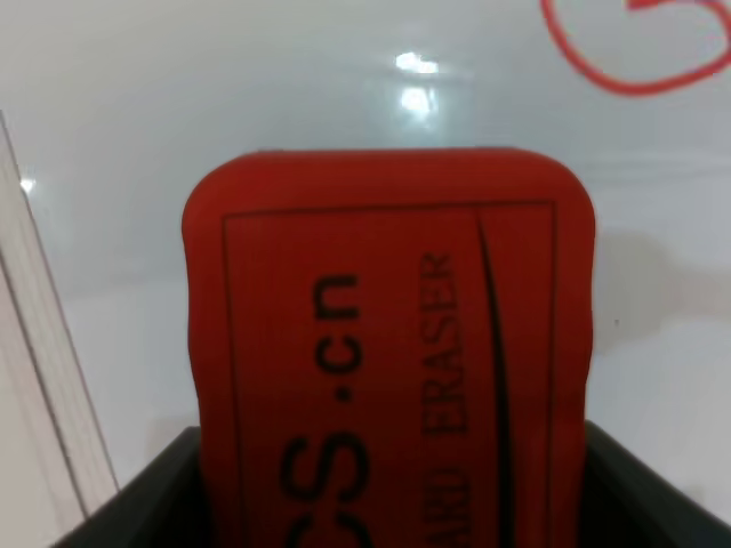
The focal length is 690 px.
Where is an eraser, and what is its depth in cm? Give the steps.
Location: (390, 330)
Endpoints: (190, 348), (591, 348)
Span in pixels = 591 − 190 = 401 px
Real span ≈ 5.6 cm
Depth = focal length × real span ÷ span in pixels = 690 × 5.6 ÷ 401 = 9.6 cm
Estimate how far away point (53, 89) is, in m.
0.164
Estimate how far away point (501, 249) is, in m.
0.095
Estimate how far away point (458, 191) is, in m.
0.093
